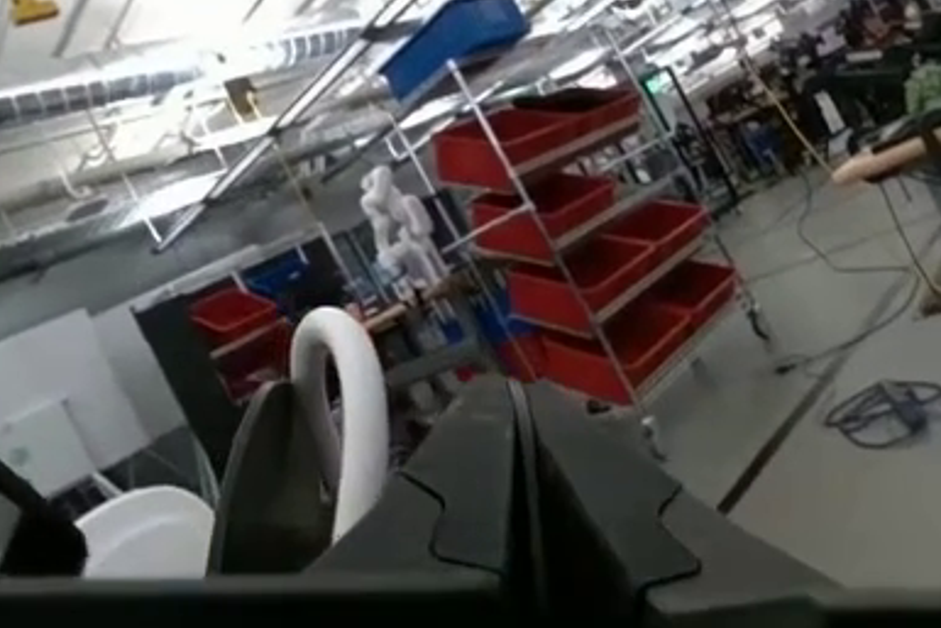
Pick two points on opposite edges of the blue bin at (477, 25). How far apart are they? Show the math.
True size ≈ 62.3 cm
Opposite edges: (382, 74), (516, 4)
Size in the image = sqrt((516 - 382)^2 + (74 - 4)^2) = 151 px
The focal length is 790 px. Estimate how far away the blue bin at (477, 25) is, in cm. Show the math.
Depth = focal length * true size / size in the image = 790 * 62.3 / 151 = 325.9 cm
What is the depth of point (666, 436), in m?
3.199
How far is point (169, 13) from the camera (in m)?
4.216
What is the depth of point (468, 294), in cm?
353.9
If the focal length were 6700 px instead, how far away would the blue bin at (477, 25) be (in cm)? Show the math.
Depth = focal length * true size / size in the image = 6700 * 62.3 / 151 = 2764.3 cm
